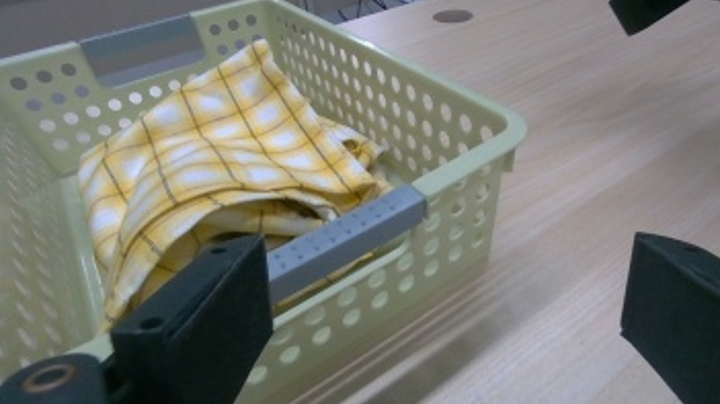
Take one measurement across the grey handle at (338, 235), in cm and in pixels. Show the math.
Physical size ≈ 1.5 cm
Endpoints: (331, 221), (352, 259)
Apparent size = √((352 - 331)² + (259 - 221)²) = 43 px
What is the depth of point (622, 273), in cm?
23.2
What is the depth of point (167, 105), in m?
0.29
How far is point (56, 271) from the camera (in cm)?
22.1
